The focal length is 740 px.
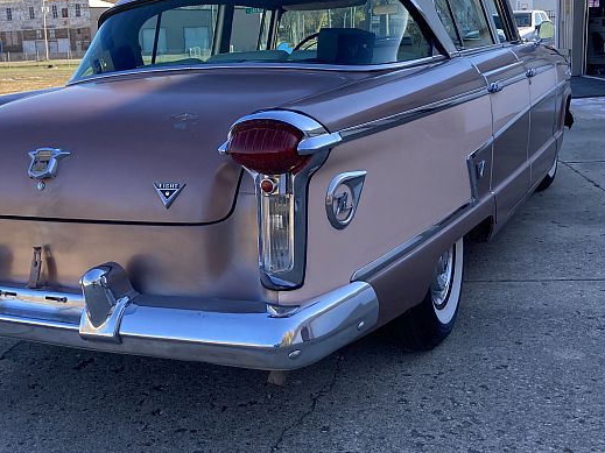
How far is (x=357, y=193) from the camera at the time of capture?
246cm

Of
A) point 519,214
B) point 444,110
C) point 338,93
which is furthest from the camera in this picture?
point 519,214

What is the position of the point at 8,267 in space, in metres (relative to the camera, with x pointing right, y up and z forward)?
(-1.08, -0.15, 2.67)

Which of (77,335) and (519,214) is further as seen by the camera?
(519,214)

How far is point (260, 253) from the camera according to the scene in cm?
231

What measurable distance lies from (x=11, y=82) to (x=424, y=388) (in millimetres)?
34388

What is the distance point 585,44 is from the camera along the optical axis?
17.8m

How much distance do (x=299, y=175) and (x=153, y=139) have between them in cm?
58

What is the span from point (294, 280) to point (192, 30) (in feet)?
6.23

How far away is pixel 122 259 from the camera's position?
8.18 feet

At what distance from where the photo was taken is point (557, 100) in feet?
18.5

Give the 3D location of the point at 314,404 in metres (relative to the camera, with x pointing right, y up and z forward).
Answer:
(0.04, -0.70, 2.99)

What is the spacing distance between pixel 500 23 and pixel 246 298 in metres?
3.17

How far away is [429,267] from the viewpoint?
2980mm

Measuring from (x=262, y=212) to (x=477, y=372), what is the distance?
55.6 inches

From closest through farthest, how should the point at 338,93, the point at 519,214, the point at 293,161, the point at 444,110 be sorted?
1. the point at 293,161
2. the point at 338,93
3. the point at 444,110
4. the point at 519,214

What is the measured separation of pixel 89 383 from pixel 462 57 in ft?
7.61

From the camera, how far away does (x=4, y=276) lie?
269cm

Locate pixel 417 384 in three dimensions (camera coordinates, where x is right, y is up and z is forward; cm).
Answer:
(47, -65, 311)

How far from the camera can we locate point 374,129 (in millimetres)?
2540

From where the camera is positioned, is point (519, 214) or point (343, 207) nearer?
point (343, 207)

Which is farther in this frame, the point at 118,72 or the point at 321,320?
the point at 118,72

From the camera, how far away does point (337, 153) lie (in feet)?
7.69
